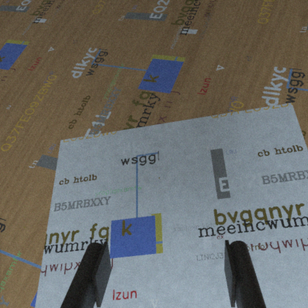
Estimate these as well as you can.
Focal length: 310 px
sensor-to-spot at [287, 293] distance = 18.8 cm
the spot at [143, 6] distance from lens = 37.3 cm
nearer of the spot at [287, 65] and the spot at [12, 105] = the spot at [287, 65]
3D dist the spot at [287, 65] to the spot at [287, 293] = 19.5 cm
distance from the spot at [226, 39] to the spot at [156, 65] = 7.7 cm
